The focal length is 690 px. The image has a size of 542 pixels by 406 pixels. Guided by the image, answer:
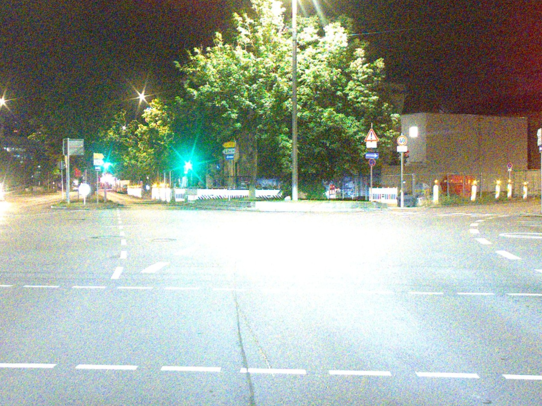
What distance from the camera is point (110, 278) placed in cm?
1088

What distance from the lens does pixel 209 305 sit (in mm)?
8617

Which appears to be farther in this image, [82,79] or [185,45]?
[82,79]

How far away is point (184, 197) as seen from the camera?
54386 mm

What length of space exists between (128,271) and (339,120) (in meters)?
32.4

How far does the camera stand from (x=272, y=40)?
41321mm

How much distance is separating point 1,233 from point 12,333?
14687 mm

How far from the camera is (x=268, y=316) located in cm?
791

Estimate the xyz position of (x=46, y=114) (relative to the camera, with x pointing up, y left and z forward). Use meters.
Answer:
(7.24, 19.20, 57.91)

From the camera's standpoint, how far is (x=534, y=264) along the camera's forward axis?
12938 mm

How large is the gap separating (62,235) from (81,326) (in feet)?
43.3

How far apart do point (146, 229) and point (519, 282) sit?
46.0 ft

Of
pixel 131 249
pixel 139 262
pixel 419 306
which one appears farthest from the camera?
pixel 131 249

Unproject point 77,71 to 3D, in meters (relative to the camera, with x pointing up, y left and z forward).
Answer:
(10.81, 16.75, 58.45)

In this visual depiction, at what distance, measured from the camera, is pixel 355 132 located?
43.8m

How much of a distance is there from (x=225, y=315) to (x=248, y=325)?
65cm

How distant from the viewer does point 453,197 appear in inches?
1837

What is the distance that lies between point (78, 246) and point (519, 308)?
11.0 m

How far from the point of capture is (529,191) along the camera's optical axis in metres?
68.7

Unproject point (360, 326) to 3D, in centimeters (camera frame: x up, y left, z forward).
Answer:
(-127, -97, 748)

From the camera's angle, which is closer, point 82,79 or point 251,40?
point 251,40

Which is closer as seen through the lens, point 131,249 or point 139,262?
point 139,262

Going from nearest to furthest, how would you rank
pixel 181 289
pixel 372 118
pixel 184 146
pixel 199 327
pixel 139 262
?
1. pixel 199 327
2. pixel 181 289
3. pixel 139 262
4. pixel 372 118
5. pixel 184 146
